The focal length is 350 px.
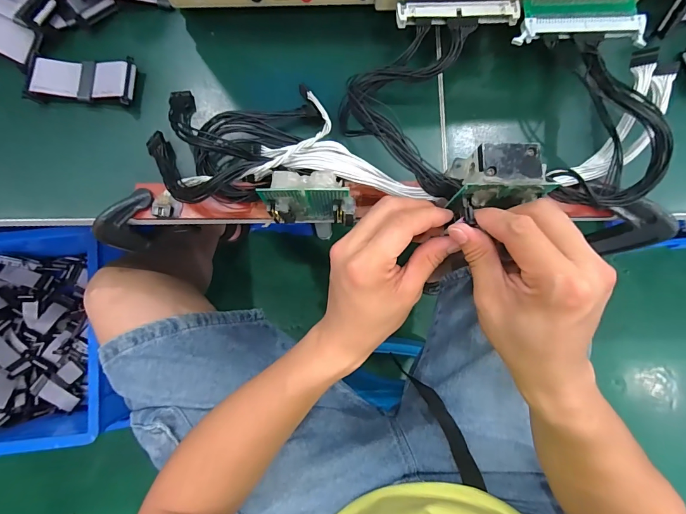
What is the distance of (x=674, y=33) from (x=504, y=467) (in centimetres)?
48.9

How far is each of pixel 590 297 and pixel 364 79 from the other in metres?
0.230

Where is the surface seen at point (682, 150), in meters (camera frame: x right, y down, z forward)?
(0.320, -0.100, 0.333)

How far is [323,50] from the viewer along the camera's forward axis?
1.165 ft

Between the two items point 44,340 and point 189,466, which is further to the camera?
point 44,340

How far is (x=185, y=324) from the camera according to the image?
401 millimetres

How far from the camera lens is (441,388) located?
1.518 ft

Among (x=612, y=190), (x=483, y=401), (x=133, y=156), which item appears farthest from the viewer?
(x=483, y=401)

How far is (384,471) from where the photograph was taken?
0.397 meters

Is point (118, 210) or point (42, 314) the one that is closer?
point (118, 210)

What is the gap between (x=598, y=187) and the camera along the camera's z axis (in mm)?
295

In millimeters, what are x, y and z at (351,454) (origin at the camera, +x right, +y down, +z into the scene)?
(10, 228, 406)

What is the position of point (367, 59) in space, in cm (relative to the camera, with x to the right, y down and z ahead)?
(2.5, -19.7, 35.1)

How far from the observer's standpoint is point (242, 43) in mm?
340

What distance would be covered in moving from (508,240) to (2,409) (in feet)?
2.919

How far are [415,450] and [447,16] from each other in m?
0.442

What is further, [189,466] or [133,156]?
[133,156]

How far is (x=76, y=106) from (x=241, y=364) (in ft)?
1.009

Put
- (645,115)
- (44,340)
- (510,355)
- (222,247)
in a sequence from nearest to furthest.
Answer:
(510,355) → (645,115) → (44,340) → (222,247)

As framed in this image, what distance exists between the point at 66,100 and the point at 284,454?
0.406 meters

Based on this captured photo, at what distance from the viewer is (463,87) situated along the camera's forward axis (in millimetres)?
332

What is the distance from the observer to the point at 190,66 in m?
0.363

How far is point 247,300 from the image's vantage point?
42.35 inches
